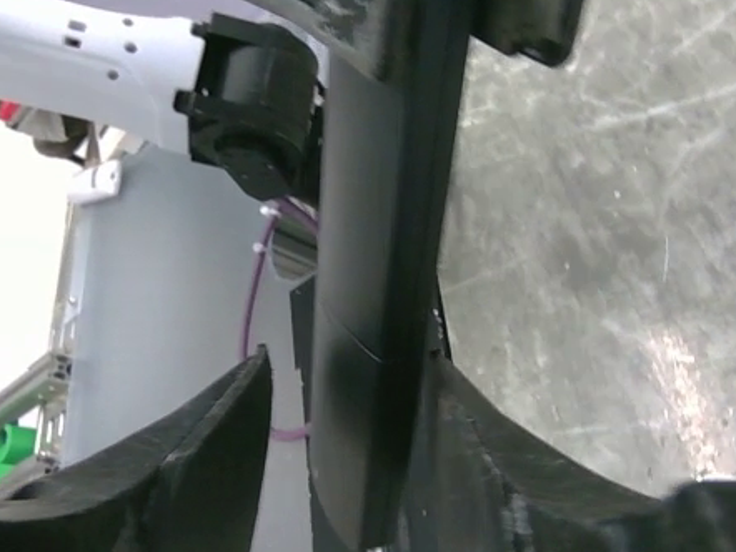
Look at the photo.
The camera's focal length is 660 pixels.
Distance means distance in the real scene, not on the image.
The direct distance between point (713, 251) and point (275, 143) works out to 0.232 m.
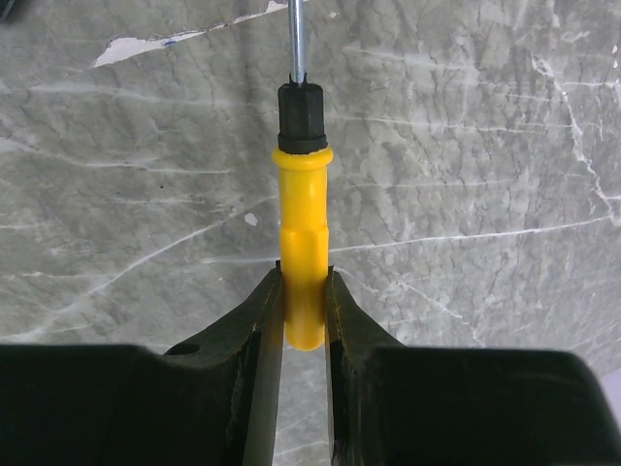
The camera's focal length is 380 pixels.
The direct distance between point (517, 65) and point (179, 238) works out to 0.192 m.
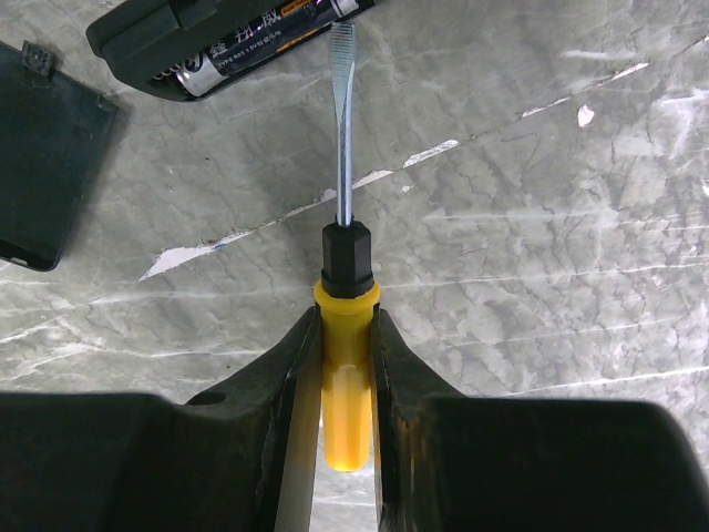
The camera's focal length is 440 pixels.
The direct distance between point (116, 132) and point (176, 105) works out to 0.018 m.
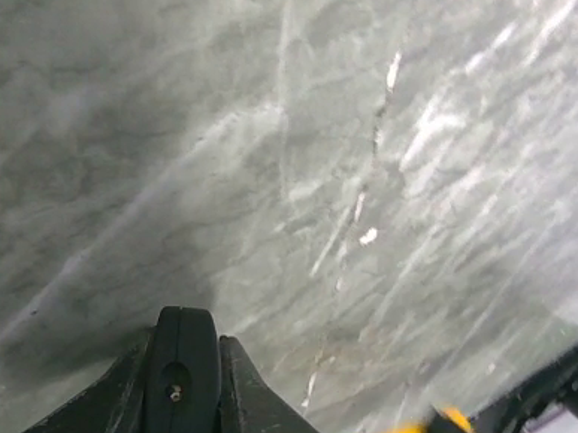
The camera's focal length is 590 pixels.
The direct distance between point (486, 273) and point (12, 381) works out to 0.213 m.
